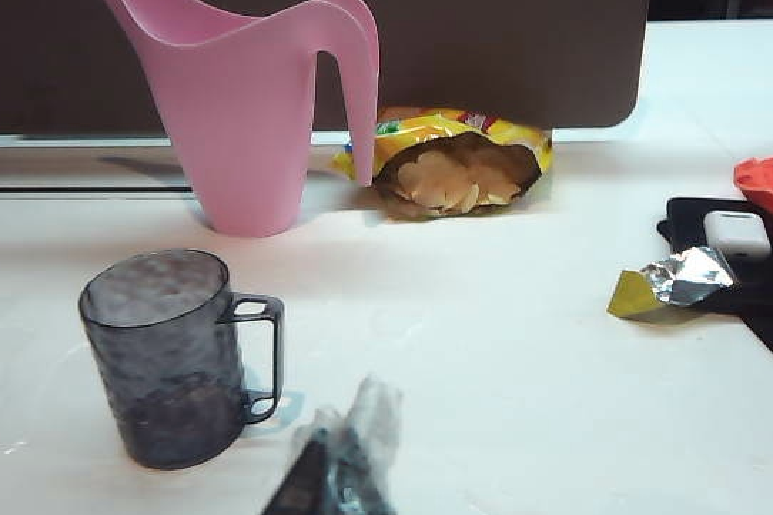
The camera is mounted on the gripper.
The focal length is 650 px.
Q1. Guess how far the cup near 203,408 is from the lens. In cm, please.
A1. 35.1 centimeters

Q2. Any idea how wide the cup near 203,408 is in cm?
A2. 9.6 centimeters

